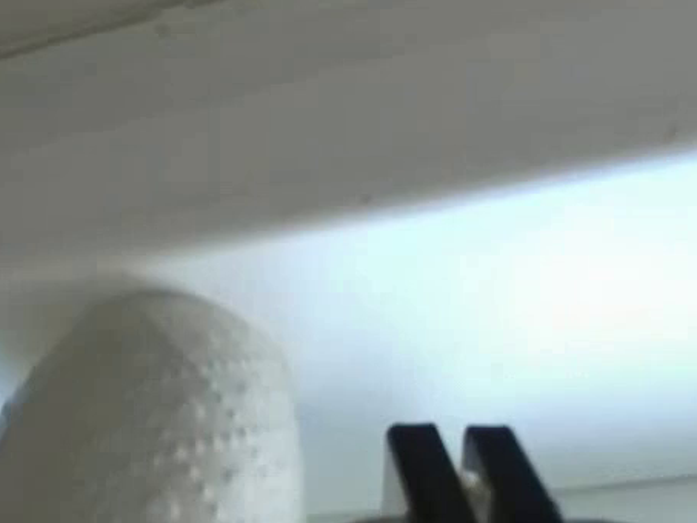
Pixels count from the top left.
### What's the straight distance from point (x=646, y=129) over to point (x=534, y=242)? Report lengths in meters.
0.034 meters

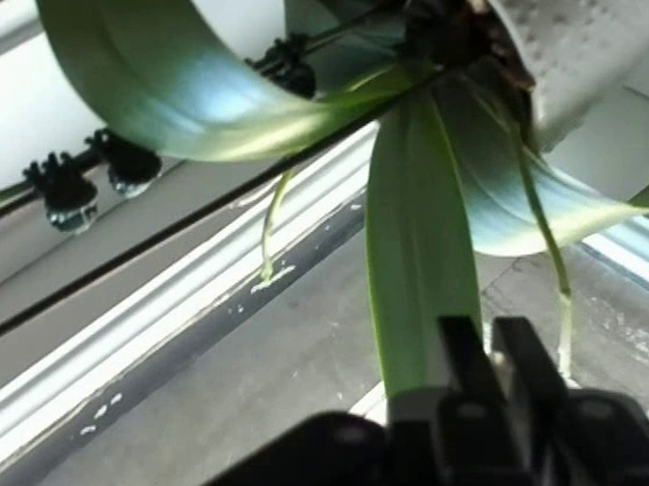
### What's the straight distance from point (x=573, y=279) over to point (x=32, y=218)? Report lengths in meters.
0.203 meters

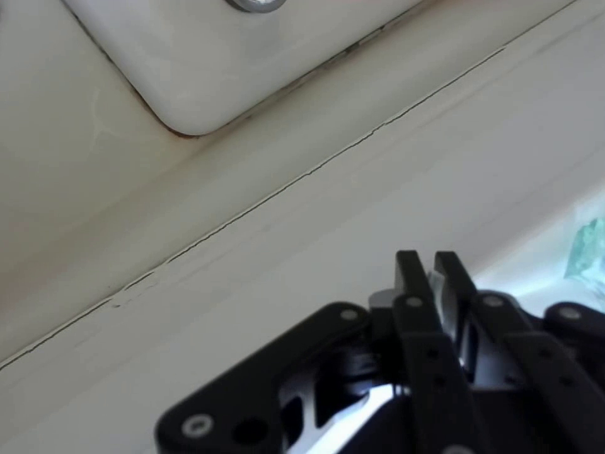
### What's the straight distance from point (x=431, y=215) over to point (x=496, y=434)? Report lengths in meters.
0.151 meters

